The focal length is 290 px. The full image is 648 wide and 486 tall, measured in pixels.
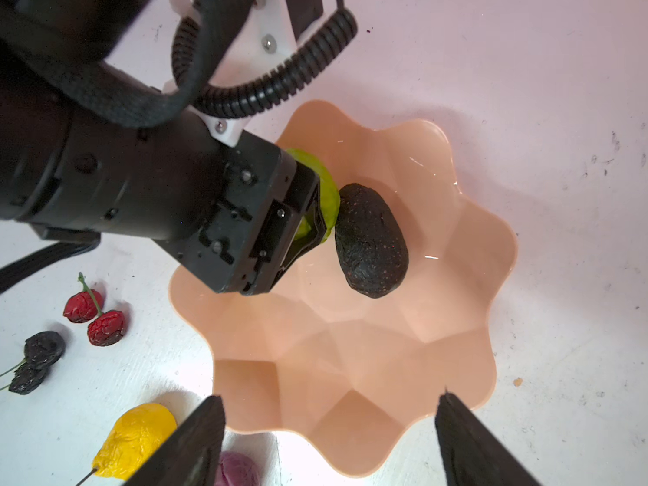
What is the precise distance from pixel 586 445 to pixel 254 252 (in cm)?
30.0

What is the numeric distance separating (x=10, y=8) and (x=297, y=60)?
0.215 ft

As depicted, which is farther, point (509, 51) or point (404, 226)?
point (509, 51)

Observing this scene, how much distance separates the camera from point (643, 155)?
0.257 m

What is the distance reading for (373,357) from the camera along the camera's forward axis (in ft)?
0.801

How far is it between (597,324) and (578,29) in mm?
268

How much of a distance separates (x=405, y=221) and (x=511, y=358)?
0.469ft

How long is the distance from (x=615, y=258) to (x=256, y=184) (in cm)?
31.0

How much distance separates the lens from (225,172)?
0.133 meters

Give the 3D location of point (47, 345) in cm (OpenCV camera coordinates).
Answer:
(-26.9, 9.4, 29.0)

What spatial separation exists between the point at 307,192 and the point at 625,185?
300 millimetres

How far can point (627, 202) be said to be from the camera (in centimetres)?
25.3

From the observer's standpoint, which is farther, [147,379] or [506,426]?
[147,379]

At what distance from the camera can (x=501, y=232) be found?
0.201m

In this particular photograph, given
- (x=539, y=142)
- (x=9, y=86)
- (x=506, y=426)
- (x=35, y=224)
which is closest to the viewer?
(x=9, y=86)

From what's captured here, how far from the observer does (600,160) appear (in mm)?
261

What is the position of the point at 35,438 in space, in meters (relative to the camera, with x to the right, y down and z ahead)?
(-0.288, 0.183, 0.297)

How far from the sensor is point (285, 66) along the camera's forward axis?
9.7cm

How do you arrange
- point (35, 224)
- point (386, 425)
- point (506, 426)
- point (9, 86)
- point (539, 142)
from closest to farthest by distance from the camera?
1. point (9, 86)
2. point (35, 224)
3. point (386, 425)
4. point (506, 426)
5. point (539, 142)

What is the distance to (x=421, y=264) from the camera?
0.248 meters

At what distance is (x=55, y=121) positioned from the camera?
80 millimetres

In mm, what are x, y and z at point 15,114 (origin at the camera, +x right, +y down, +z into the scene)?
(-75, -29, 73)
